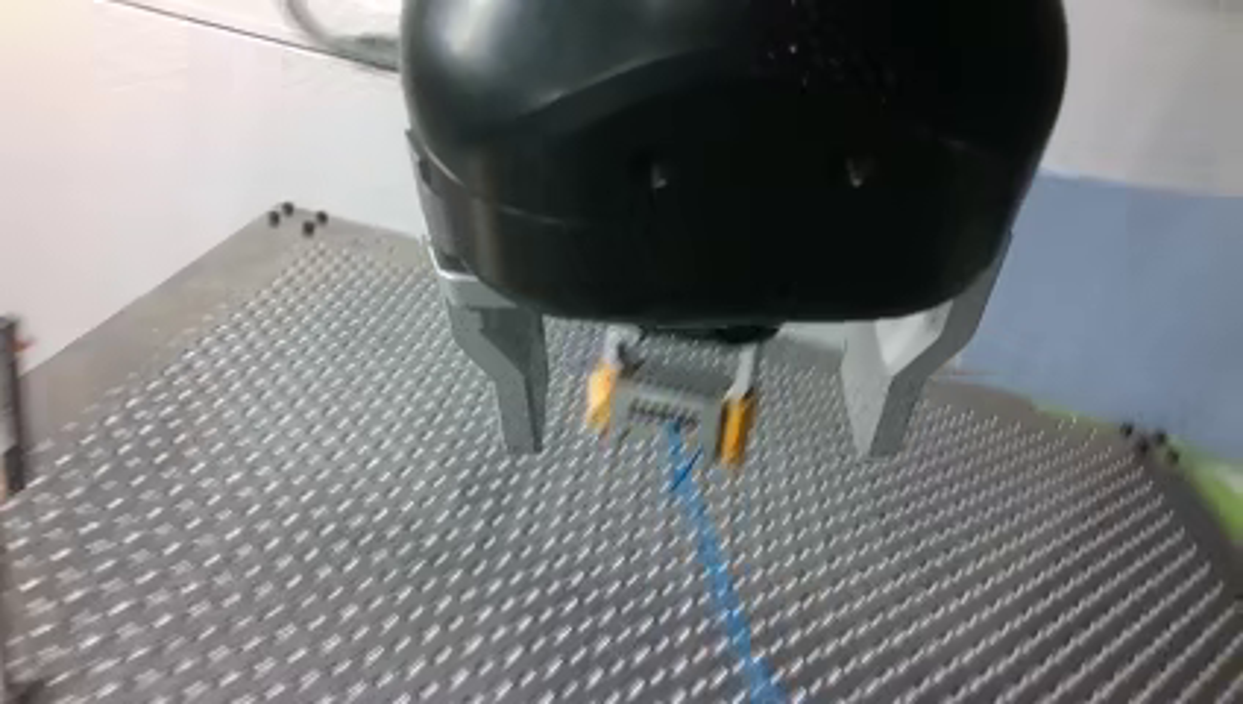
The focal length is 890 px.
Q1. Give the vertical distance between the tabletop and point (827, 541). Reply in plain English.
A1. Point (827, 541) is 0.0 cm above the tabletop.

